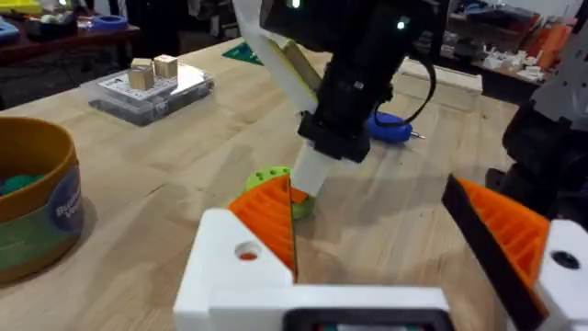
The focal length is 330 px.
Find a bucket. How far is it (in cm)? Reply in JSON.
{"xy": [33, 206], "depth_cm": 26.6}
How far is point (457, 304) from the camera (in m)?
0.331
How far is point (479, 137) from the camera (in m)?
0.625
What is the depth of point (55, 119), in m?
0.512
